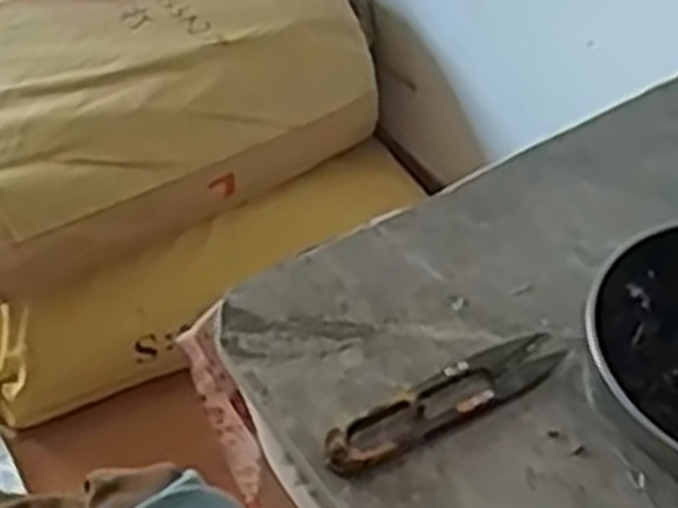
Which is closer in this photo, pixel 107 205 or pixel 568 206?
pixel 568 206

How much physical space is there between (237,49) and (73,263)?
0.346m

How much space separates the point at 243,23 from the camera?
137.6cm

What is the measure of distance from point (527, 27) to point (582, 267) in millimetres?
1353

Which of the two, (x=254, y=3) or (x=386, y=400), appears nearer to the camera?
(x=386, y=400)

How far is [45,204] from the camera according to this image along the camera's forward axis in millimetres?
1208

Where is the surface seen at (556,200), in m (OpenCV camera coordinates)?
(0.111, -0.028, 0.558)

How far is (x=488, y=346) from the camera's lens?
492mm

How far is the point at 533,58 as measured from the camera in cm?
180.4

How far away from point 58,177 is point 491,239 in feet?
2.637

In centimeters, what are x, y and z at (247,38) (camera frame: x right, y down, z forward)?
(-11.9, -27.9, 136.6)

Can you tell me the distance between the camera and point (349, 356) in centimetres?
48.6

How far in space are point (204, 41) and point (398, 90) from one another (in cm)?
31.0

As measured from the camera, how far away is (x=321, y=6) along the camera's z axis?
1.406 m

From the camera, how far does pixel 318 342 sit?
49.2cm

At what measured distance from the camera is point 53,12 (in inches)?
55.02

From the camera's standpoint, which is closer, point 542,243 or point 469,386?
point 469,386

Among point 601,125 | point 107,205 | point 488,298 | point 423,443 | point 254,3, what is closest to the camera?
point 423,443

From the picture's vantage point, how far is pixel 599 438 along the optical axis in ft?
1.513

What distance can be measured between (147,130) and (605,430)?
91.5 centimetres

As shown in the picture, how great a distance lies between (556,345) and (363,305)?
0.089 meters

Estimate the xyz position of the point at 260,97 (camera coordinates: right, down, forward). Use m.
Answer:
(-0.100, -0.200, 1.351)

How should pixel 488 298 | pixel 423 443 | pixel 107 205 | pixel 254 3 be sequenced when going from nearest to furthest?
pixel 423 443
pixel 488 298
pixel 107 205
pixel 254 3
